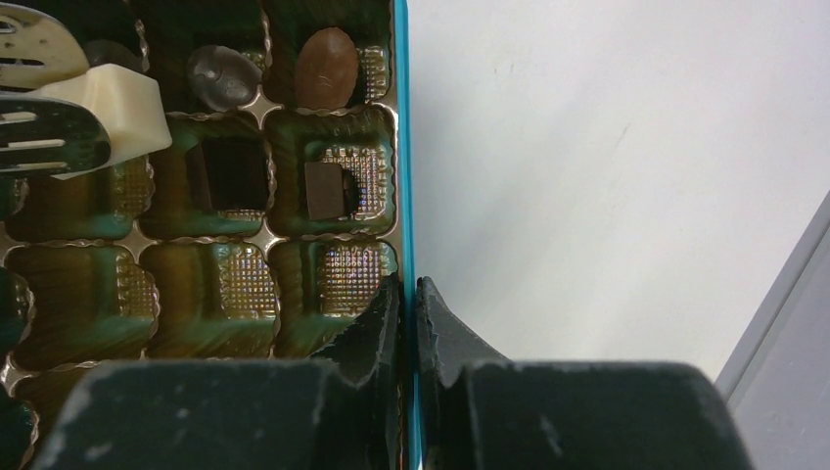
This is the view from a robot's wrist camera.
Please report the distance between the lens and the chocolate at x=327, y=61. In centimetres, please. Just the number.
16
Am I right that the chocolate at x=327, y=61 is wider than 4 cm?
nope
